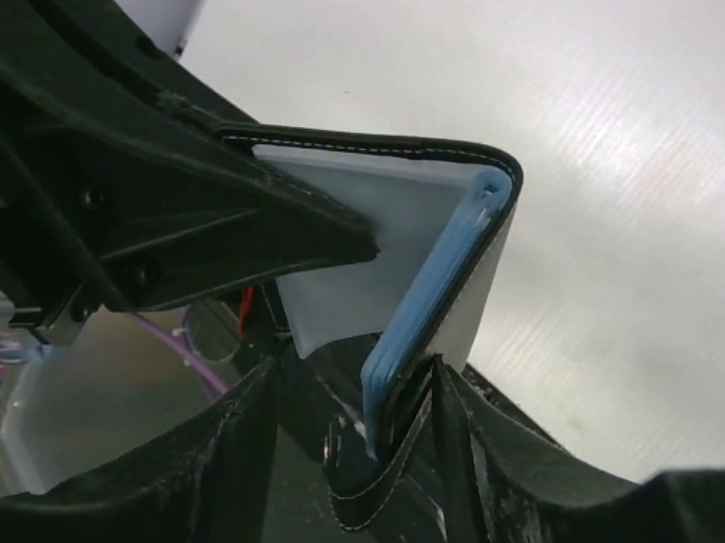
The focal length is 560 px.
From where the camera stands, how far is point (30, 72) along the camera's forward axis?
127 mm

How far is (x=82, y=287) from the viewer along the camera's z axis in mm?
170

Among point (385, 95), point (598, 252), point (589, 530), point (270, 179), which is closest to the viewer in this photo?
point (589, 530)

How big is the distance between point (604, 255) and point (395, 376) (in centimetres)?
26.5

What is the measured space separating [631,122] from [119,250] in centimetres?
30.9

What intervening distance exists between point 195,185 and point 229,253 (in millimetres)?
26

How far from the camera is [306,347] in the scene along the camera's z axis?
0.216 meters

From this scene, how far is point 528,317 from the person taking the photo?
373 millimetres

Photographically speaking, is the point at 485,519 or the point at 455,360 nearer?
the point at 485,519

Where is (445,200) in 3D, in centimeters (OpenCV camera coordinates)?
(2.3, -2.0, 15.7)

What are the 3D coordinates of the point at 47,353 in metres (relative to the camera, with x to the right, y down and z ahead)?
(-0.429, 0.112, 0.765)

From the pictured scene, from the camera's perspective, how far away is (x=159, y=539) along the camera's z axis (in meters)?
0.066

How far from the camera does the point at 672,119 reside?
0.330 m

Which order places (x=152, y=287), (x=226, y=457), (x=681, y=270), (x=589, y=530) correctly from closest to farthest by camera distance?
(x=589, y=530)
(x=226, y=457)
(x=152, y=287)
(x=681, y=270)

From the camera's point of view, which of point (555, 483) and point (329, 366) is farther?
point (329, 366)

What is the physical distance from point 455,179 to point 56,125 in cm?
10.1

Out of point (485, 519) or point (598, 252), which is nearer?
point (485, 519)

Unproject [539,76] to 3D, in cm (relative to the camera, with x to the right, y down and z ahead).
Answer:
(12.0, -13.2, 38.2)

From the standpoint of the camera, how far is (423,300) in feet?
0.436

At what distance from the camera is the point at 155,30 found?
65.4cm

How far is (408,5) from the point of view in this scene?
454 millimetres

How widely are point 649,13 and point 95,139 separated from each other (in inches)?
13.26

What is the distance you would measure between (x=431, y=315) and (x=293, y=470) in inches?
15.57
